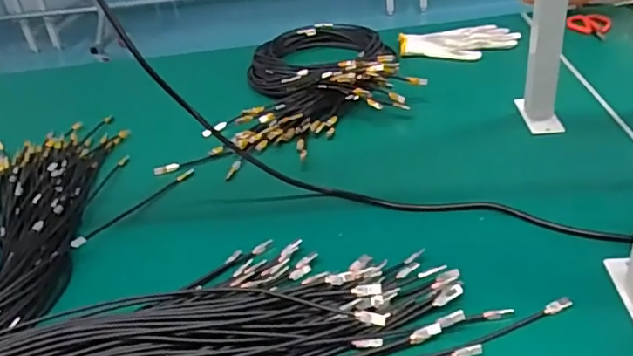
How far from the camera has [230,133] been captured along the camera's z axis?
2.608ft

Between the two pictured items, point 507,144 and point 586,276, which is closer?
point 586,276

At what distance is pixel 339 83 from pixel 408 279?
0.395 m

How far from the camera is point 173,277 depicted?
1.849 ft

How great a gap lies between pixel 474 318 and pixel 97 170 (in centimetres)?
55.5

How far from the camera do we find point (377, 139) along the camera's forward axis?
2.466 feet

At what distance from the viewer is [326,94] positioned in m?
0.833

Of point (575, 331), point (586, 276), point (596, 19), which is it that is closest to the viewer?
point (575, 331)

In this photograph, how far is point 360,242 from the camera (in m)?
0.571

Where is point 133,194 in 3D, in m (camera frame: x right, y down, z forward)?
(-0.232, 0.021, 0.710)

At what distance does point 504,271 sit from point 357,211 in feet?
0.566

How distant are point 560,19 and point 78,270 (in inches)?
24.08

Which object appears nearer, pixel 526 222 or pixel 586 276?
pixel 586 276

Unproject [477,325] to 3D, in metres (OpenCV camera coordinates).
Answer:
(0.131, 0.120, 0.455)

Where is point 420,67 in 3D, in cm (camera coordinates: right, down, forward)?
(15.8, -16.7, 84.8)

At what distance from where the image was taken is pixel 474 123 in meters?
0.747

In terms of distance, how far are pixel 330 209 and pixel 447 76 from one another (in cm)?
32.0

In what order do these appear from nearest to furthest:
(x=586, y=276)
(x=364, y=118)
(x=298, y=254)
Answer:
(x=586, y=276) < (x=298, y=254) < (x=364, y=118)

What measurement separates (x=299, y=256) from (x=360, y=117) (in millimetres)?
300

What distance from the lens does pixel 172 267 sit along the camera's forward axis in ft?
1.880

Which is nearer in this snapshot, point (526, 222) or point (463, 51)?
point (526, 222)

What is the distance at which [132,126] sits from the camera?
886mm

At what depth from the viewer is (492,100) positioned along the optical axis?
0.770 meters
